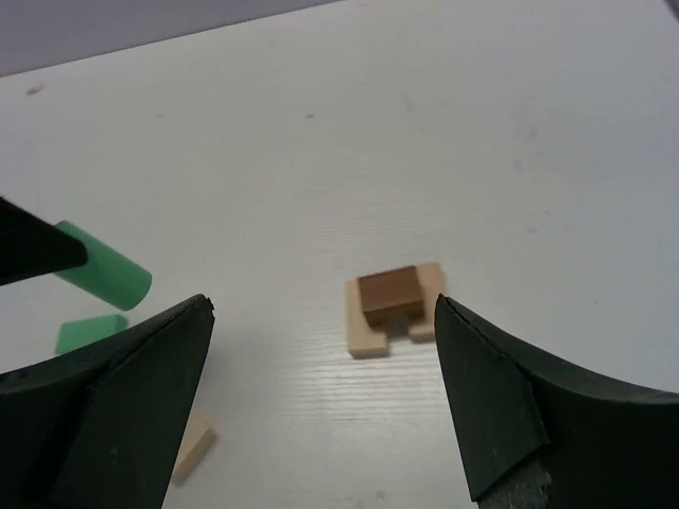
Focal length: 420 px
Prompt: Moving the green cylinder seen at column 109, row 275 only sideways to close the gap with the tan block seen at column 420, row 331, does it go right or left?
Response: Right.

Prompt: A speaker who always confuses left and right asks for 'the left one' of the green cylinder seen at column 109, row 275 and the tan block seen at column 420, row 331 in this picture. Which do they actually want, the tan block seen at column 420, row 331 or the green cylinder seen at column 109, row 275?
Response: The tan block.

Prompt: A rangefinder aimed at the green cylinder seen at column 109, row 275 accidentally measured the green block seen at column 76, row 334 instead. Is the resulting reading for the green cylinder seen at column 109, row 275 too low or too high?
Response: Too high.

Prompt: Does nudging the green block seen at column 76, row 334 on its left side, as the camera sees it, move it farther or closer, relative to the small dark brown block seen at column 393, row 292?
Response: Closer.

